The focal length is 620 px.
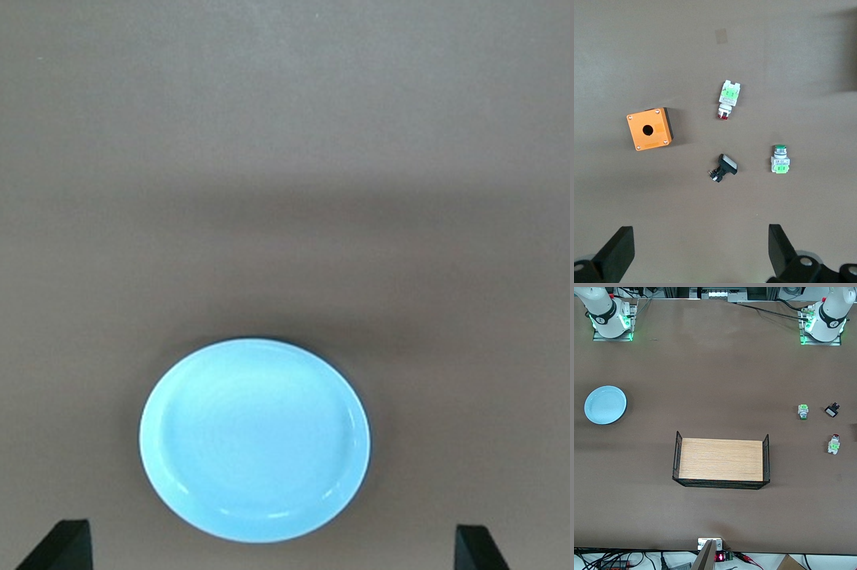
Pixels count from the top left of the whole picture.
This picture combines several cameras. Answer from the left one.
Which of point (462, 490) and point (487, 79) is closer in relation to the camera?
point (487, 79)

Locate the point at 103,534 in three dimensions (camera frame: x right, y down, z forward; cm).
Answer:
(-16.2, 22.2, 54.8)

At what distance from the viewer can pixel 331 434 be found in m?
0.508

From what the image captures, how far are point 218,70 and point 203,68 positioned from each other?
0.010 meters

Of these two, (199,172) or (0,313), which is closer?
(199,172)

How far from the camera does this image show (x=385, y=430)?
507 mm

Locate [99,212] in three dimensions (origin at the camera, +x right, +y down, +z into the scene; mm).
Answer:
(-138, -53, 472)

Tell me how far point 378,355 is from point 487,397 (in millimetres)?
99

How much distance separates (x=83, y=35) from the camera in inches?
17.34

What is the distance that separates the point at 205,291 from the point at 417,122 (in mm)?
202

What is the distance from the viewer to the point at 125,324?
1.624ft

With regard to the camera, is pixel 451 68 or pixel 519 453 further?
pixel 519 453

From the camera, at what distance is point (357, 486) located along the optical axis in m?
0.507

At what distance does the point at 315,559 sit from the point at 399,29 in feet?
1.452

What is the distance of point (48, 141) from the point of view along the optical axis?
1.510 ft

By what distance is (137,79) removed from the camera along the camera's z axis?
1.461 feet

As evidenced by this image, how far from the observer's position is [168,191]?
46.5cm

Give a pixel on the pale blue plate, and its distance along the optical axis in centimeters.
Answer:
(254,438), 51.3 centimeters
